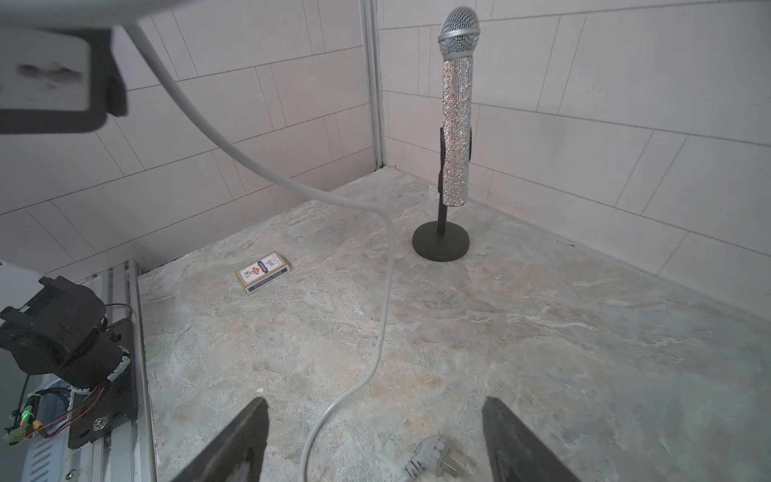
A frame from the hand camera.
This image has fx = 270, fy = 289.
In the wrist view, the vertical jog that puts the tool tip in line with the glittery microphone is 16.4 centimeters up.
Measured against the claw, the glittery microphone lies right.
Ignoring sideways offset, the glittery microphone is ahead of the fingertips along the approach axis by 34.0 centimeters.
